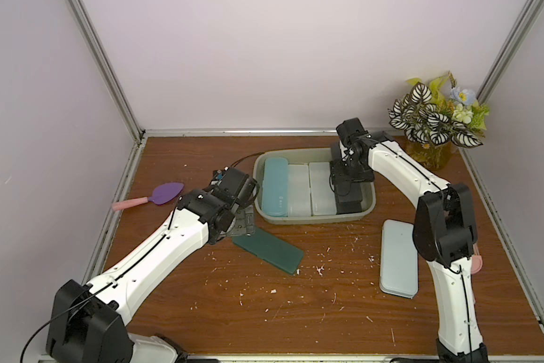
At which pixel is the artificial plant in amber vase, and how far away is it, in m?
(435, 117), 0.889 m
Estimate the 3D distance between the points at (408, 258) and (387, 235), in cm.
8.1
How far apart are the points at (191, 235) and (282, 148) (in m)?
0.657
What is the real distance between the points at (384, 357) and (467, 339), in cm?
23.1
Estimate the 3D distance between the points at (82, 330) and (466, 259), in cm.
61.8
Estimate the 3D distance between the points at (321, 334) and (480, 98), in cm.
88.3
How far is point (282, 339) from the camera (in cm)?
81.0
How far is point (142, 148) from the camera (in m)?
1.228
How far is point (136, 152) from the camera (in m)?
1.251
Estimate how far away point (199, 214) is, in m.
0.554
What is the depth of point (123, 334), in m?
0.425
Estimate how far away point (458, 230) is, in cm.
58.8
